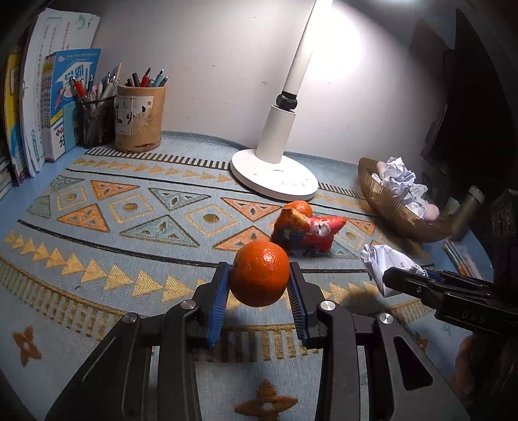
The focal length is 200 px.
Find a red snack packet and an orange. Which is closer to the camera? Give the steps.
Red snack packet: pixel (295, 230), depth ~ 19.6 cm
Orange: pixel (259, 274), depth ~ 9.6 cm
Comparison: 9.6 < 19.6
Closer to the camera: orange
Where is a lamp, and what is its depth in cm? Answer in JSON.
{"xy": [263, 168], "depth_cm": 32.5}
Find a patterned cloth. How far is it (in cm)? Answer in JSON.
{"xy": [125, 233], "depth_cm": 17.2}
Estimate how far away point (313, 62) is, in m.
0.300
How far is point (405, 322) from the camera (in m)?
0.167
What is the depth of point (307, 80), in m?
0.326
